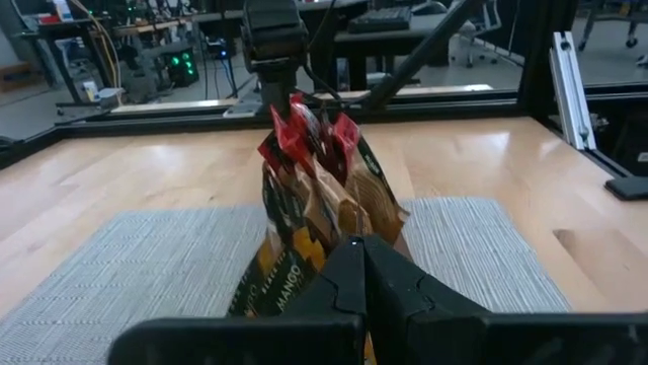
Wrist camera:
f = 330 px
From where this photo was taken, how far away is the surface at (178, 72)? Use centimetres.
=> Around 455.7 cm.
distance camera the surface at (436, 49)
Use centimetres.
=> The camera is 42.0 cm from the surface at (436, 49).
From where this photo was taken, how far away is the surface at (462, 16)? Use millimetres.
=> It's 399 mm away.
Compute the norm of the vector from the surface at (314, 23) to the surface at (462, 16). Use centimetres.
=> Roughly 55.4 cm in a straight line.
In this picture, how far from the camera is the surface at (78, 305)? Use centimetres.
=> Somewhere near 22.1 cm.
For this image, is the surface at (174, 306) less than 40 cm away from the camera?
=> Yep
